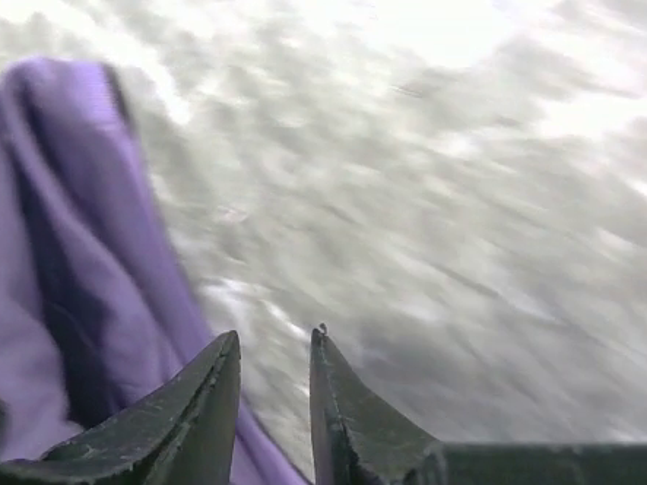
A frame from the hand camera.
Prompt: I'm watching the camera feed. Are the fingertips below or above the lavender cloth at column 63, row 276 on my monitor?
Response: Below

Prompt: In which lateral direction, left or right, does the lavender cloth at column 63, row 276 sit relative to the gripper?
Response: Left

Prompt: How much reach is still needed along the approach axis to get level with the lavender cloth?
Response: 0.045 m

